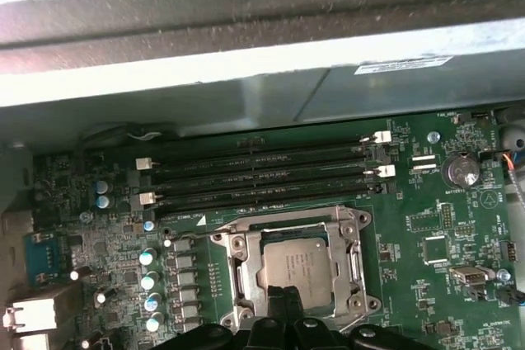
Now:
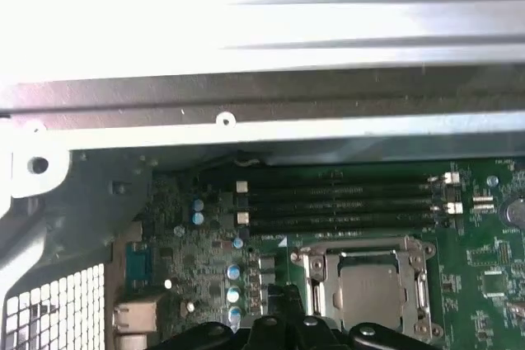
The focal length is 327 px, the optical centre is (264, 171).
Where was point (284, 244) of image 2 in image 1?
[203, 223]
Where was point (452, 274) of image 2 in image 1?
[390, 242]
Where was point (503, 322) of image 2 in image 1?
[446, 289]
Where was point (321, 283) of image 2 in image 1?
[243, 263]
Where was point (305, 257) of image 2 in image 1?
[225, 235]
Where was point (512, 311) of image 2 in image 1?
[454, 277]
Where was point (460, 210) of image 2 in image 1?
[392, 173]
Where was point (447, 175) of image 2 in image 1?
[377, 134]
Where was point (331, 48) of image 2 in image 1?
out of view
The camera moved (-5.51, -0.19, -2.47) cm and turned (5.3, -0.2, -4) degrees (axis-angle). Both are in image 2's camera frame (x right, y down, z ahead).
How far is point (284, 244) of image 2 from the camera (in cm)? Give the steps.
Match in image 1: (203, 223)
Lens distortion: small
With the camera's turn undone = (203, 223) rotated by (-5.3, 0.2, 4) degrees = (198, 250)
Shift in x = 198 - 284 = -86 px
Pixels from centre = 198 - 264 = -66 px
Depth = (focal length * move right - pixels from centre * move ahead) / shift = (327 * (-5.51) - (-66) * (-2.47)) / (-86) = (-1801.77 - 163.02) / (-86) = -1964.79 / (-86) = 22.8 cm
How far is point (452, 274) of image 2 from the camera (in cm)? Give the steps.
Match in image 1: (390, 242)
Lens distortion: small
With the camera's turn undone = (390, 242) rotated by (-5.3, 0.2, 4) degrees = (388, 284)
Shift in x = 388 - 452 = -64 px
Pixels from centre = 388 - 264 = 124 px
Depth = (focal length * move right - pixels from centre * move ahead) / shift = (327 * (-5.51) - 124 * (-2.47)) / (-64) = (-1801.77 - (-306.28)) / (-64) = -1495.49 / (-64) = 23.4 cm
